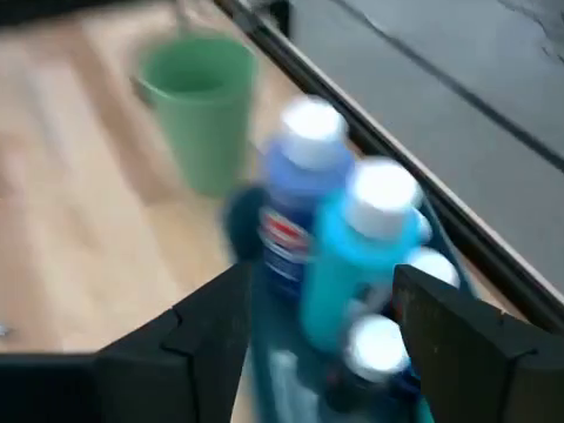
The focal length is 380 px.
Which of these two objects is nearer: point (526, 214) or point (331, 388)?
point (331, 388)

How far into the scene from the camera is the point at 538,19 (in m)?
2.47

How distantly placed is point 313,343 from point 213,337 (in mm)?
223

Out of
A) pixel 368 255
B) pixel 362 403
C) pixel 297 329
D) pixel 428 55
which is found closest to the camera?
pixel 368 255

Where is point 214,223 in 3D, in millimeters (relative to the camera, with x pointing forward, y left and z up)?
(345, 61, -11)

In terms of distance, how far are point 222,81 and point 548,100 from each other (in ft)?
7.32

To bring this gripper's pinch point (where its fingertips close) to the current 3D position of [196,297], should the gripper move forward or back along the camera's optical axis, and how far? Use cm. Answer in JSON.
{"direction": "back", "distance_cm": 2.9}

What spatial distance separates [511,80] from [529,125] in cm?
36.6

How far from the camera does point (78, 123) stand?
0.41m

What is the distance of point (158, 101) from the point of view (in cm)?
26.9

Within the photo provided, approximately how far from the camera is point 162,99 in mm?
262

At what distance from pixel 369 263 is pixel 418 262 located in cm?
5.4

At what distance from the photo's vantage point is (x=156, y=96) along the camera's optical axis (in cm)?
26.3

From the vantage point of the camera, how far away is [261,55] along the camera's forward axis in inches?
19.84

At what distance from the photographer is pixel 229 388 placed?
82 mm

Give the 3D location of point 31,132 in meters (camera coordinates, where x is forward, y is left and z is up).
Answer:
(0.402, 0.263, 0.083)

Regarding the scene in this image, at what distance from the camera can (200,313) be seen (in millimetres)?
73

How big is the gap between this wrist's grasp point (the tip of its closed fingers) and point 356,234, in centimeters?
7.1

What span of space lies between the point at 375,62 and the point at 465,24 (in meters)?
0.79

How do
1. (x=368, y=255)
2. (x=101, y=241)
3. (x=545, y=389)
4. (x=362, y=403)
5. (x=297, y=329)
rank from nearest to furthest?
(x=545, y=389)
(x=368, y=255)
(x=362, y=403)
(x=297, y=329)
(x=101, y=241)

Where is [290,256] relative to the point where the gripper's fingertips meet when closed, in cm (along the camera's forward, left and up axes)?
(13.7, 0.7, -1.0)

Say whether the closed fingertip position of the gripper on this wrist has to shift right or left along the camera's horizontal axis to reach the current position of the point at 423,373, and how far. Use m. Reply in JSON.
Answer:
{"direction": "right", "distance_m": 0.020}

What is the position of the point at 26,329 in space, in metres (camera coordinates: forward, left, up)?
(0.282, 0.188, -0.087)

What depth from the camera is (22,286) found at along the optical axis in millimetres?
302

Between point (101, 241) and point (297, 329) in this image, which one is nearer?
point (297, 329)

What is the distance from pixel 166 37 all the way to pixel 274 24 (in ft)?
0.50

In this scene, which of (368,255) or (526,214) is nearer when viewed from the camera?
(368,255)
